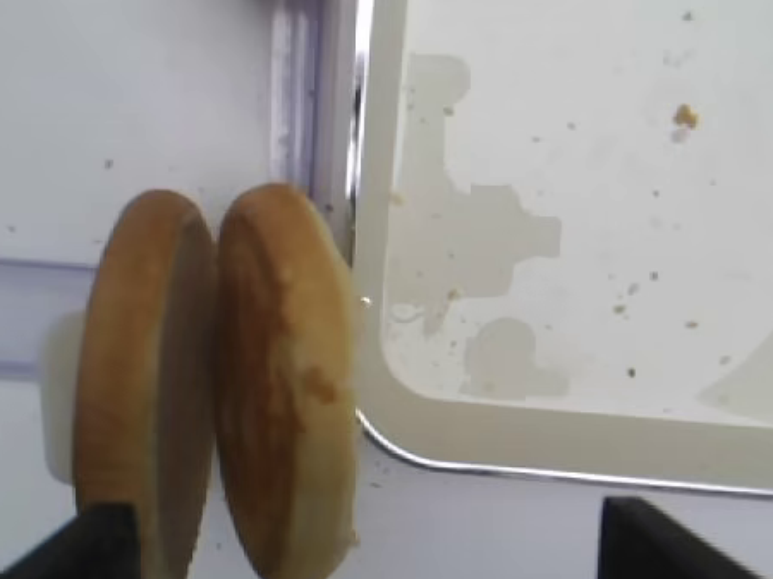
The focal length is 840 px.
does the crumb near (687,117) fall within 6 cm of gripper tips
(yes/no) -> no
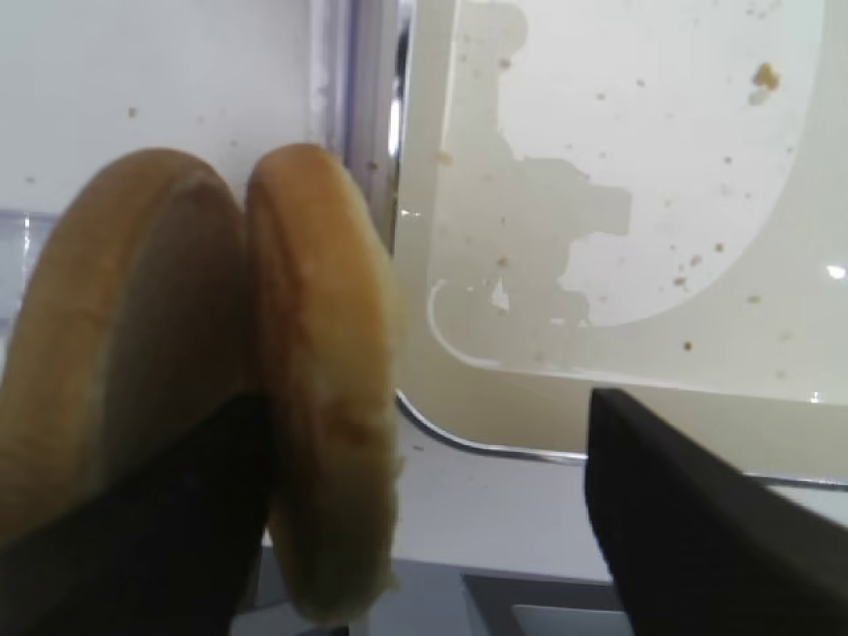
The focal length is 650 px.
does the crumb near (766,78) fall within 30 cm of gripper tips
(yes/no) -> yes
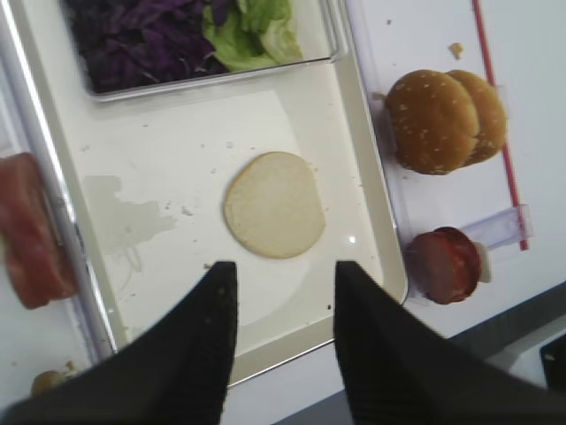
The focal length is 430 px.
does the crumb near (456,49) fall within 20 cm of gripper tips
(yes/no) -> no
